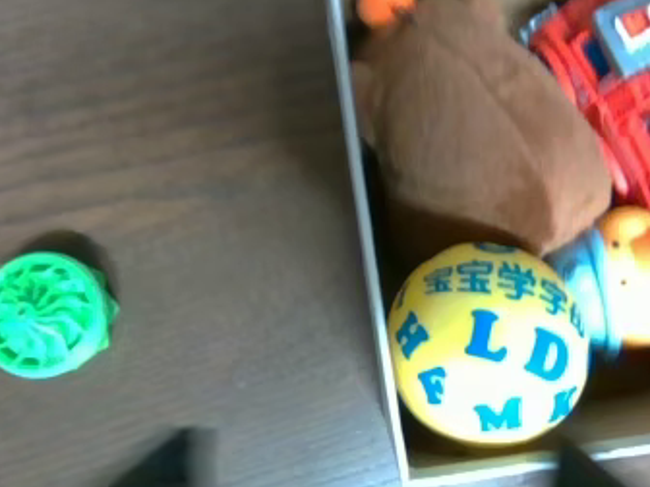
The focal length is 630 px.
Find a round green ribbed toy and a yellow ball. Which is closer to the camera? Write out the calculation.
Round green ribbed toy: at (49, 308), depth ≈ 25.4 cm
Yellow ball: at (482, 321), depth ≈ 18.3 cm
Compare the depths: 18.3 < 25.4
Closer: yellow ball
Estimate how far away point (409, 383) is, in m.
0.189
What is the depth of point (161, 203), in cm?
28.8
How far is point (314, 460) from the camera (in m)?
0.276
